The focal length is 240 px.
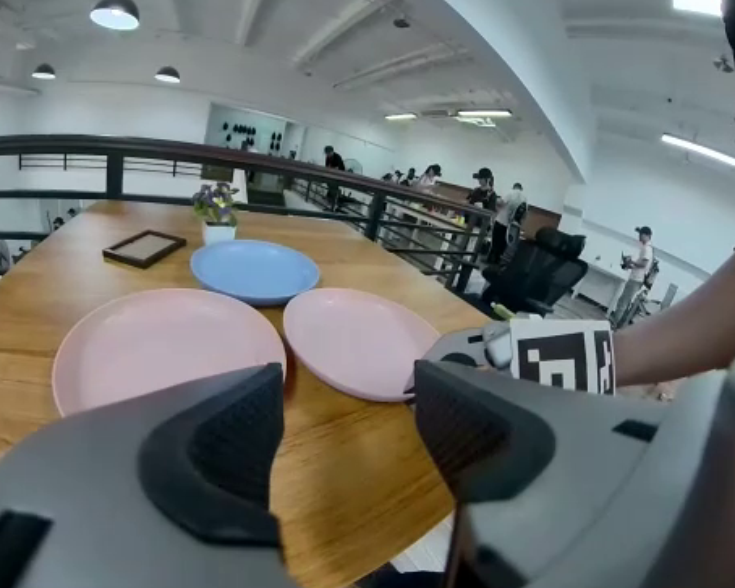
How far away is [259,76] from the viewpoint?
141.68 inches

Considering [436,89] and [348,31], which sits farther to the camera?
[436,89]

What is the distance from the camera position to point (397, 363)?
1.144 ft

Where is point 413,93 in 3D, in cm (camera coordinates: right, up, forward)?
(111.5, 437.9, 425.0)

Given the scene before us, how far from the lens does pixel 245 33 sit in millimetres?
2543

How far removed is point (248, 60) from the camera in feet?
10.682

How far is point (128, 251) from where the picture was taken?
35.1cm

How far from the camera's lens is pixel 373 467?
222mm

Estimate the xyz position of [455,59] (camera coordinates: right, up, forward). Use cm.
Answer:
(150.0, 361.1, 267.2)

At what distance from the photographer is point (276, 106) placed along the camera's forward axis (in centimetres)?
411.8

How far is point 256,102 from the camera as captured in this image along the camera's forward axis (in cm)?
389.3

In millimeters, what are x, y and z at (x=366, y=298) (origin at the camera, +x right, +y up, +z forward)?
(-1, -10, 462)

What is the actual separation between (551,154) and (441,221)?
3.645 meters

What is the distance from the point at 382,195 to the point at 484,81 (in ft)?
13.338

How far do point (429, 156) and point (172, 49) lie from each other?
242.87 inches

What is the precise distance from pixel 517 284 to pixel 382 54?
4.503m

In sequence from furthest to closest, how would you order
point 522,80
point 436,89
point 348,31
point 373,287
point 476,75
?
point 436,89 → point 476,75 → point 348,31 → point 522,80 → point 373,287

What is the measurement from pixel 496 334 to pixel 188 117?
621.9cm

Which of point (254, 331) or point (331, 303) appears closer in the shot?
point (254, 331)

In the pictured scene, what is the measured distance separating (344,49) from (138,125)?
4.464m

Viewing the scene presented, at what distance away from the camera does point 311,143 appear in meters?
4.866

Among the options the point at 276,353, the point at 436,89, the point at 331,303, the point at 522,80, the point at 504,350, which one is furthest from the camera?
the point at 436,89

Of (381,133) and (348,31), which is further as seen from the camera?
(381,133)
